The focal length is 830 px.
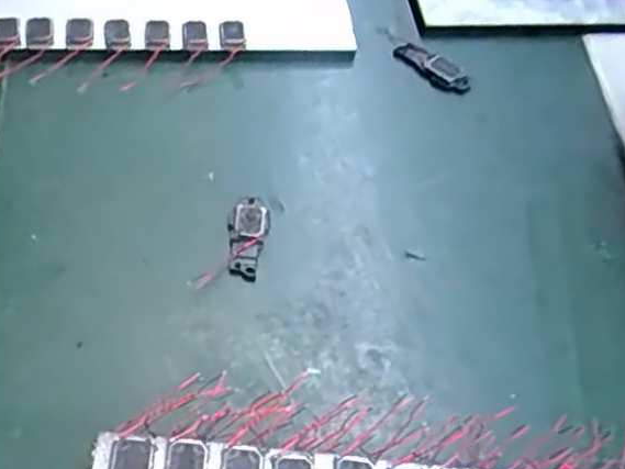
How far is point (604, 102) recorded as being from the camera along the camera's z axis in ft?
1.399

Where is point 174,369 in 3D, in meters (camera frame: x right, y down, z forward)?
(-0.052, 0.051, 0.303)

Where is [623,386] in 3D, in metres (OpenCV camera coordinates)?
(0.119, 0.059, 0.328)

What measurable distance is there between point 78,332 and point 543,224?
0.202 meters

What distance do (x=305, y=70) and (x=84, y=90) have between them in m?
0.108

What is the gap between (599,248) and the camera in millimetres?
366

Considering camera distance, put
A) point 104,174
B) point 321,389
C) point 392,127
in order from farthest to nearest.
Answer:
point 392,127, point 104,174, point 321,389

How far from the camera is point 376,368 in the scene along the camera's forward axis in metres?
0.317

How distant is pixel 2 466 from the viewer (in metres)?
0.271

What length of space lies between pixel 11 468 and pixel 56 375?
3.9 centimetres

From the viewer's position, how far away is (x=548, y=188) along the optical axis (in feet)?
1.251

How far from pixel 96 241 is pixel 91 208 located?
2.1 centimetres

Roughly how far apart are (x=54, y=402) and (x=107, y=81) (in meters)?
0.169

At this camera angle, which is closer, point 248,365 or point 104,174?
point 248,365

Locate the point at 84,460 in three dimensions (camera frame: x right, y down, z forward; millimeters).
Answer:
(-79, 78, 274)

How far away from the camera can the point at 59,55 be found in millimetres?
393

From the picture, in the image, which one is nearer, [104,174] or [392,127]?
[104,174]

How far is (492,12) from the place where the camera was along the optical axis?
44.5cm

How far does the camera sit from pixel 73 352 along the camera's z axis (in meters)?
0.301

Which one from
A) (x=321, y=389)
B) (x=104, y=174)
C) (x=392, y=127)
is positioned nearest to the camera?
(x=321, y=389)

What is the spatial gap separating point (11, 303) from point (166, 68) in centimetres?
14.5

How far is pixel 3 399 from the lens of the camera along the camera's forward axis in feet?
0.941
